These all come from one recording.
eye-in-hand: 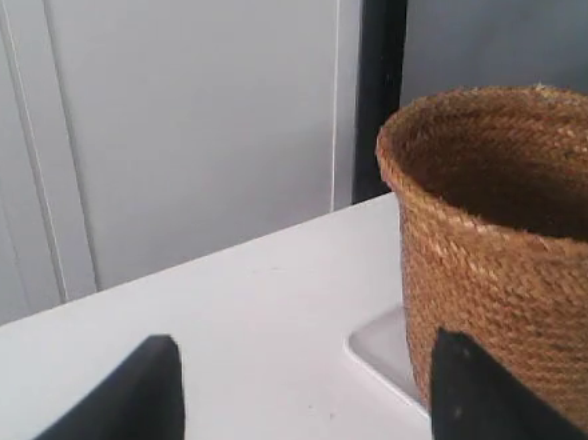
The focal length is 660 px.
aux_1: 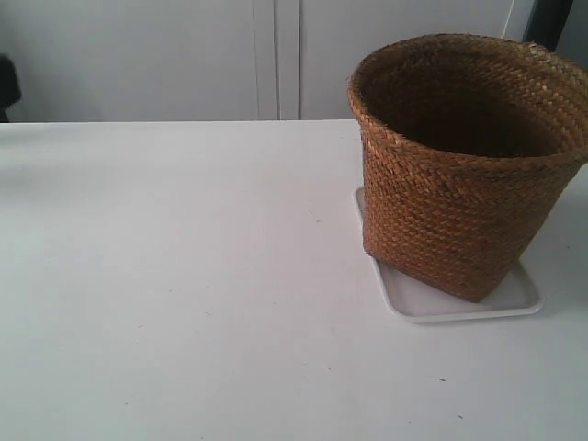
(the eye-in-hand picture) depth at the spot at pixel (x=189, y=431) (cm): 58
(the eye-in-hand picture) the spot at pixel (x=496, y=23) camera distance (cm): 127
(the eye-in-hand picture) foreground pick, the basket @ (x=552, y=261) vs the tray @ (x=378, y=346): basket
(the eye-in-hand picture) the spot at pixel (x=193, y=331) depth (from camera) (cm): 70
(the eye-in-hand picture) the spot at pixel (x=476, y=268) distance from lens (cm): 44
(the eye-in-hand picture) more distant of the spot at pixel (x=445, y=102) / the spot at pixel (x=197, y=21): spot at pixel (x=197, y=21)
